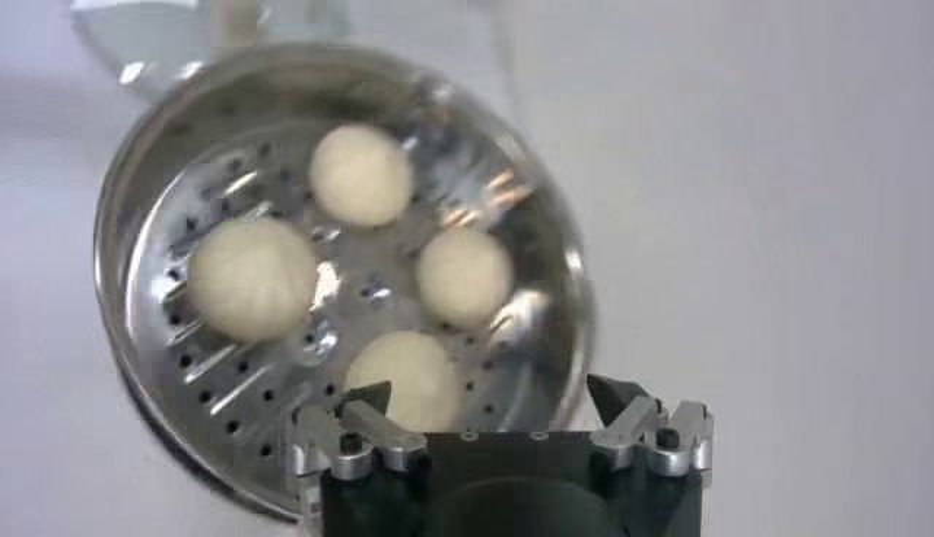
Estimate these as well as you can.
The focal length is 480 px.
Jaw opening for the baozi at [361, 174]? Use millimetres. The real-world width of the baozi at [361, 174] is close to 75 mm.
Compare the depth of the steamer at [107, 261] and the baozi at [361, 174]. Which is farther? Of the steamer at [107, 261] and the baozi at [361, 174], the more remote from the camera is the baozi.
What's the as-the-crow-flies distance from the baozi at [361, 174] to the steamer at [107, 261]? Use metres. The straight-line distance between the baozi at [361, 174] and the steamer at [107, 261] is 0.161 m.
